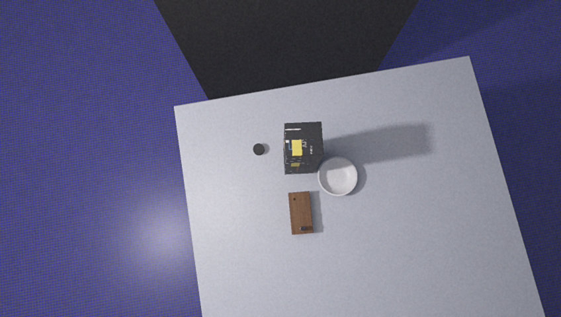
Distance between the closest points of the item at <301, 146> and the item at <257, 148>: 3.8 cm
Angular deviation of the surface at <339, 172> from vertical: 89 degrees
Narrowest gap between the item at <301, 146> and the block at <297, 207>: 3.7 cm
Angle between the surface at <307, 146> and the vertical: 90 degrees
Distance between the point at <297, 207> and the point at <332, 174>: 10.1 cm
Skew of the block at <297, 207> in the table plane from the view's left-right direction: 85 degrees
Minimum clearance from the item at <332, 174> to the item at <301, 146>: 0.8 cm
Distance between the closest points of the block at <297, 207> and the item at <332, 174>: 2.4 cm
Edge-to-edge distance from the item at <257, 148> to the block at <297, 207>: 9.6 cm
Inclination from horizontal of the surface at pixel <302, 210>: 0 degrees
